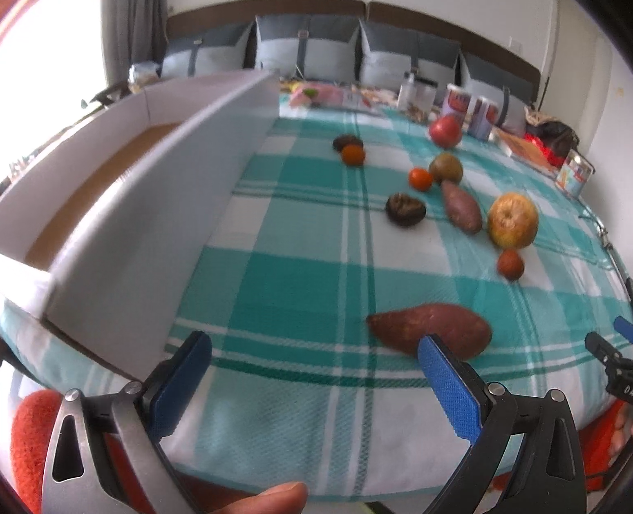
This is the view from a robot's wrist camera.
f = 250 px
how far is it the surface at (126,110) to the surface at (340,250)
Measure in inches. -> 19.6 in.
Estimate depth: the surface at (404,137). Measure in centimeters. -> 41.6 cm.
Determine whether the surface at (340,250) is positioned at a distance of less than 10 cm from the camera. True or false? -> False.
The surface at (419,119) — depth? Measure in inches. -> 19.7 in.
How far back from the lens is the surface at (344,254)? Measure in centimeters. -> 21.3 cm.
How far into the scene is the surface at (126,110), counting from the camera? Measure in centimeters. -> 32.6 cm.
